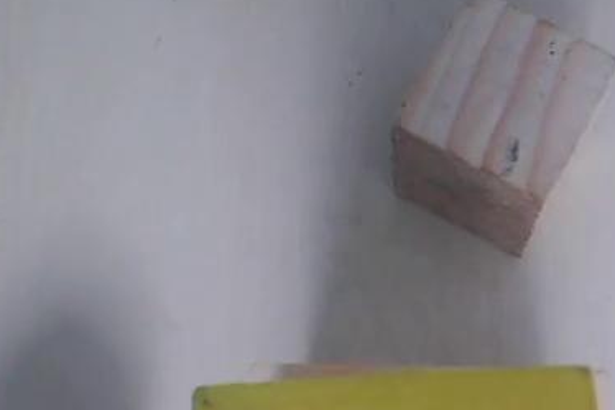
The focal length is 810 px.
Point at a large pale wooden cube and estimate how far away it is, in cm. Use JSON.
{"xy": [494, 119], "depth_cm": 23.3}
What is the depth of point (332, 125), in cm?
28.7
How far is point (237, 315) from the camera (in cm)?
27.2
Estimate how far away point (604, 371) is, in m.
0.264
